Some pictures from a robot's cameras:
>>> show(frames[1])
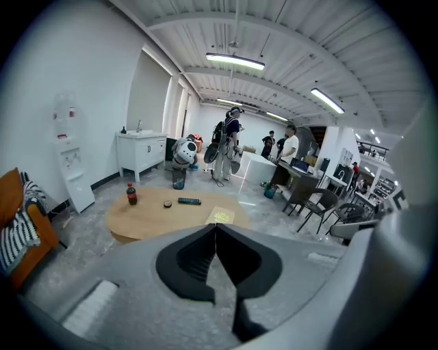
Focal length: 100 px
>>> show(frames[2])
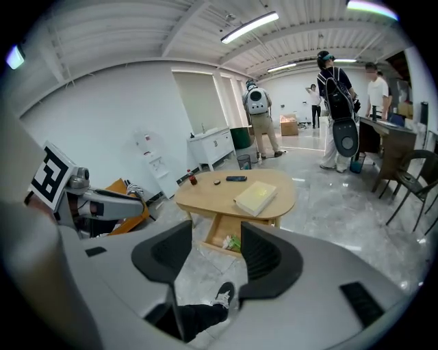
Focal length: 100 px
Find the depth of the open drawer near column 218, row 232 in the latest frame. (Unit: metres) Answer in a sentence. I'd say 0.60 m.
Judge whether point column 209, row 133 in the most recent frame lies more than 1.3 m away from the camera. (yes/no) Yes.
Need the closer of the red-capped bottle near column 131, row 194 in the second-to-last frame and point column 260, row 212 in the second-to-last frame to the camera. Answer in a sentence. The red-capped bottle near column 131, row 194 in the second-to-last frame is nearer.
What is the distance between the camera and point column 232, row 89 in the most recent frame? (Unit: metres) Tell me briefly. Approximately 3.33 m.
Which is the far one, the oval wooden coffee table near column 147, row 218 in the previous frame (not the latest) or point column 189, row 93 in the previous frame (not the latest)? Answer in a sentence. The farther one is point column 189, row 93 in the previous frame (not the latest).
